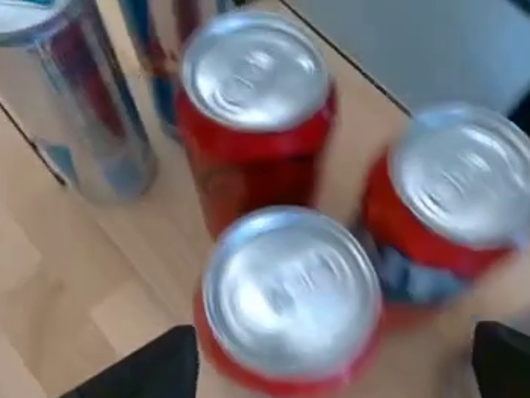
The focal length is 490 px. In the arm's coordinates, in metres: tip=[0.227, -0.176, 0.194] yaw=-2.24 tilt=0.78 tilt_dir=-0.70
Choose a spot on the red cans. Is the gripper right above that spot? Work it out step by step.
Red cans: pixel (289, 295)
Going straight down, the gripper lands at: (321, 388)
Gap right in the picture: about -0.010 m
Gap up in the picture: about 0.027 m
Picture right, in the arm's axes = (cos(yaw), sin(yaw)) = (cos(-2.24), sin(-2.24)) = (-0.620, -0.784)
Picture up, in the arm's axes = (-sin(yaw), cos(yaw)) = (0.784, -0.620)
Move = gap right * picture right + gap up * picture up = -0.010 * (-0.620, -0.784) + 0.027 * (0.784, -0.620) = (0.027, -0.009) m
New position = tip + move = (0.227, -0.176) + (0.027, -0.009) = (0.254, -0.185) m
Distance to move = sqrt(0.027^2 + (-0.009)^2) = 0.028 m
Lined up (within 0.02 m)? 0.028 >= 0.02, so no
